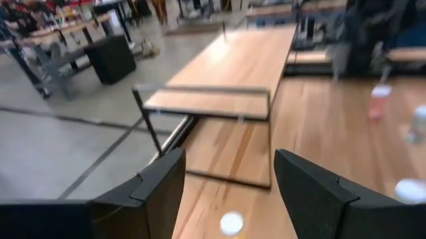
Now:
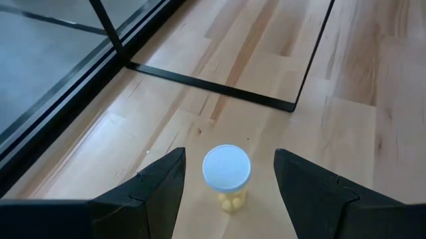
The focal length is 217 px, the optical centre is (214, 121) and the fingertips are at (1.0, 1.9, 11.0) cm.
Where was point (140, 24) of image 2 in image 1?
[174, 140]
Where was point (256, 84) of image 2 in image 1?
[248, 174]
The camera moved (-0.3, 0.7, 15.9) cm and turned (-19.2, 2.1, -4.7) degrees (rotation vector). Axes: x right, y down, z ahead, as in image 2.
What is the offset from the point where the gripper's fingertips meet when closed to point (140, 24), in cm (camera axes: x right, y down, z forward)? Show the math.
In image 1: (174, 140)
Lens distortion: small
Corrected for the turn = (174, 140) rotated by (19.2, -2.1, 4.7) degrees = (166, 62)
Disparity in y = 62 − 24 = 38 px
Pixels from centre = 62 − 121 = -59 px
Depth = (focal length × move down − pixels from centre × move ahead) / disparity = (217 × 0.7 − (-59) × 15.9) / 38 = (151.9 − (-938.1)) / 38 = 1090 / 38 = 28.7 cm
Right of the camera = (x − centre x) × depth / focal length = (140 − 214) × 28.7 / 217 = -9.8 cm
Down from the camera = (y − centre y) × depth / focal length = (24 − 121) × 28.7 / 217 = -12.8 cm
Offset = (right, down, depth) − fingertips = (-9.8, -12.8, 28.7) − (1.0, 1.9, 11.0) = (-10.8, -14.7, 17.7) cm
Between the fingers? no
